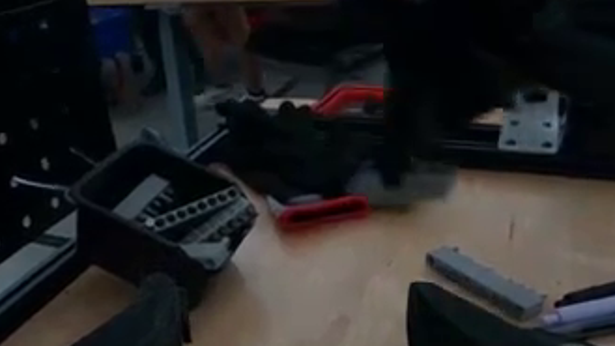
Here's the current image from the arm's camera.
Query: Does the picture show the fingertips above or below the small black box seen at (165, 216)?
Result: In the picture, the fingertips are below the small black box seen at (165, 216).
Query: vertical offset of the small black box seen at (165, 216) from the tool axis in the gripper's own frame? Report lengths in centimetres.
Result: The gripper should go 9.6 cm down.
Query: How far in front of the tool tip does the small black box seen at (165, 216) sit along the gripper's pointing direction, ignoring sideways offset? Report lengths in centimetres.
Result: It's 29.9 cm.
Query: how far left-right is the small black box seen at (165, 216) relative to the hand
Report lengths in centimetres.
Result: Maybe 6.2 cm left.
